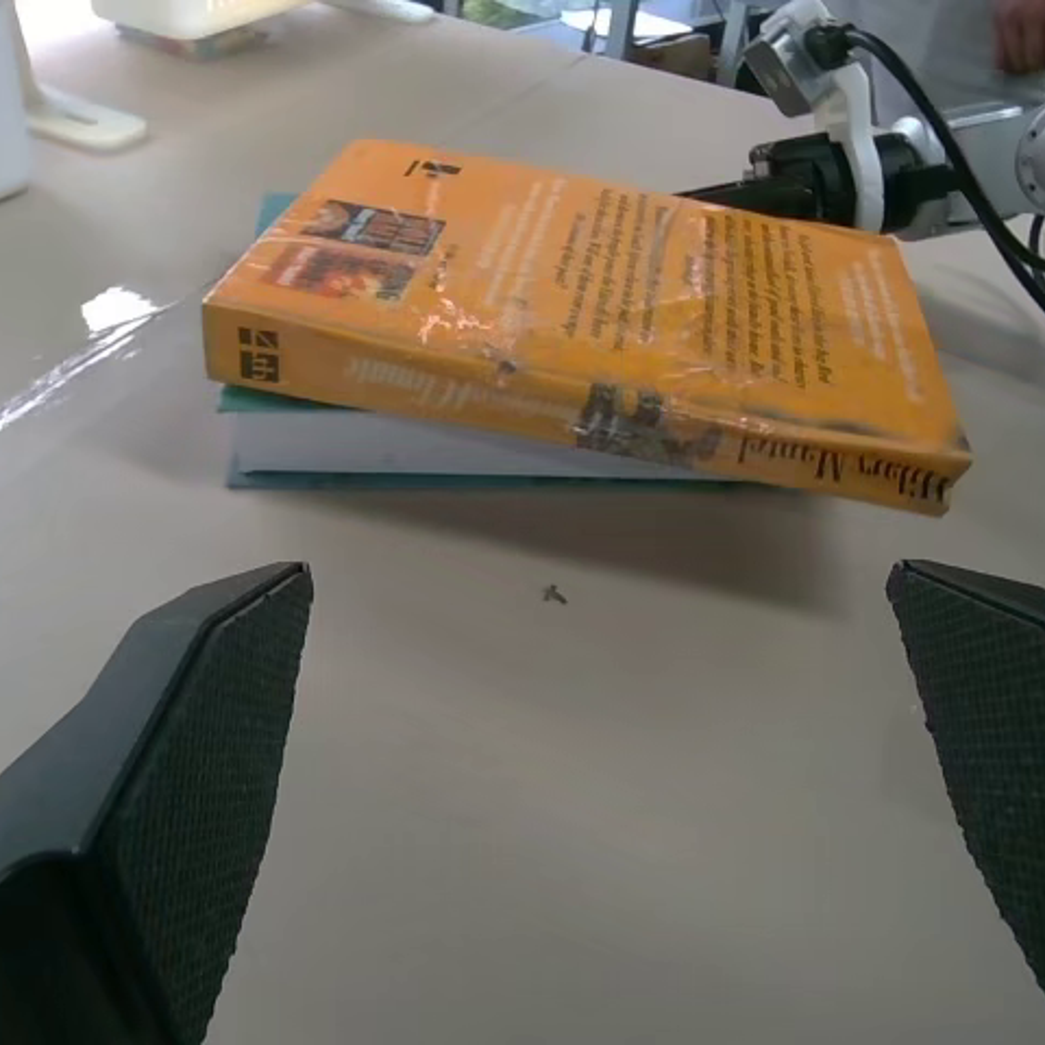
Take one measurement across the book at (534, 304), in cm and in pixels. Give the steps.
True size ≈ 22.1 cm
Edges: (250, 250), (943, 383)
Apparent size = √((943 − 250)² + (383 − 250)²) = 706 px
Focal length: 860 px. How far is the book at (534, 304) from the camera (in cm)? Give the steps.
Depth = focal length × true size ÷ apparent size = 860 × 22.1 ÷ 706 = 26.9 cm
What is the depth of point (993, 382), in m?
0.372
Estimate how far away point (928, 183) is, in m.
0.378
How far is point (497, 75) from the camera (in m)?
0.625
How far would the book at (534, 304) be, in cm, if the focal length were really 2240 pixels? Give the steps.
Depth = focal length × true size ÷ apparent size = 2240 × 22.1 ÷ 706 = 70.1 cm
